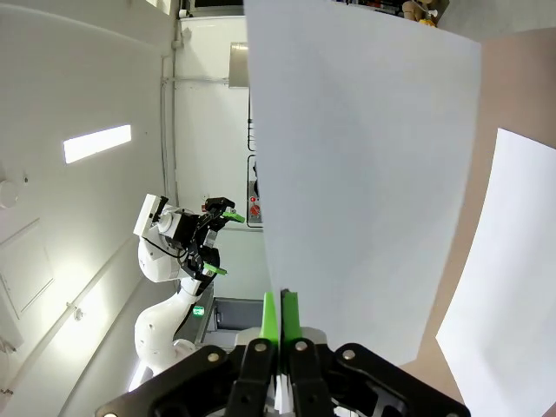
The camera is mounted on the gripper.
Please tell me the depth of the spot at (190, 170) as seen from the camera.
Roughly 4.212 m from the viewpoint.
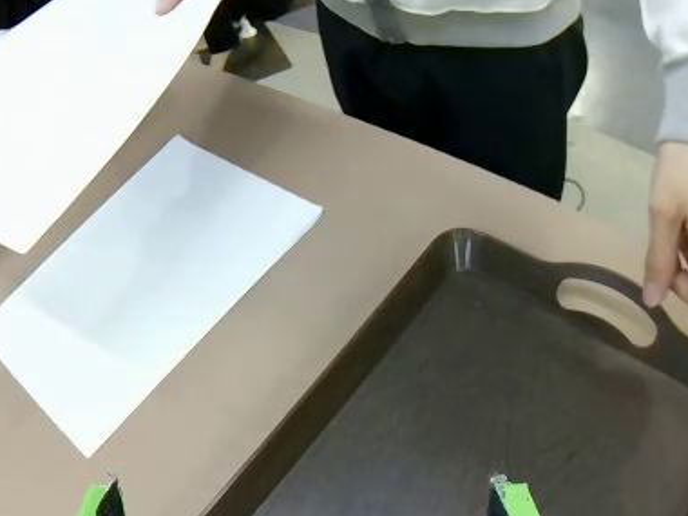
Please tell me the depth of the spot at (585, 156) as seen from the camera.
Roughly 1.822 m from the viewpoint.
